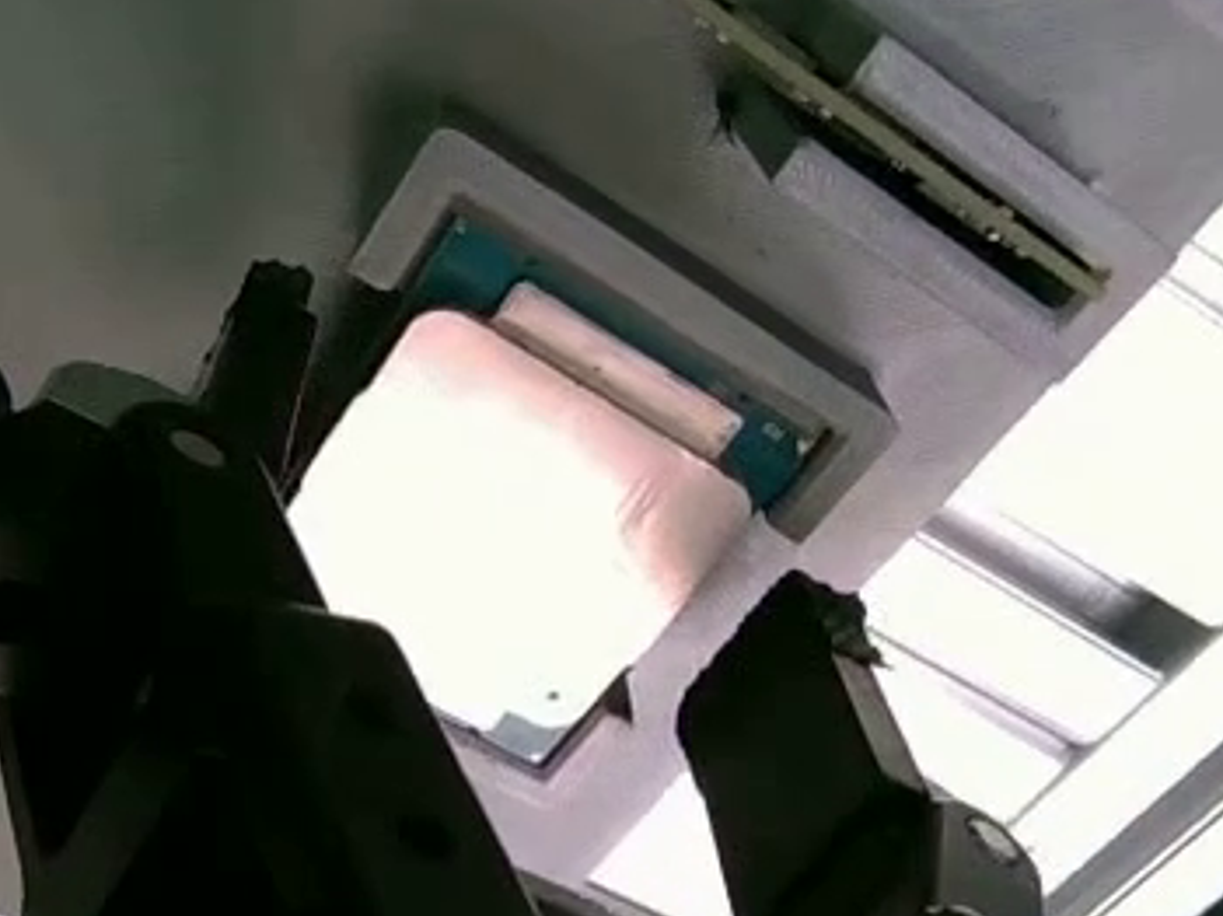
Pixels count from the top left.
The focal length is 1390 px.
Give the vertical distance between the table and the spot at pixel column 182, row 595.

2.7 in

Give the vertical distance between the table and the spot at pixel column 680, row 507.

0.7 in

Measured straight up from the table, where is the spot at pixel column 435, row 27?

0.0 in

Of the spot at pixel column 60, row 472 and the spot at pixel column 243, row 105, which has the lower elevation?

the spot at pixel column 243, row 105

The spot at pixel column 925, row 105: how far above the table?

1.1 in

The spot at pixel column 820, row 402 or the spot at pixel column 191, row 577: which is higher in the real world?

the spot at pixel column 191, row 577

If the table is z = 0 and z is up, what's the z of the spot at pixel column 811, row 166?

1.1 in

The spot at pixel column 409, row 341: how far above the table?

0.7 in

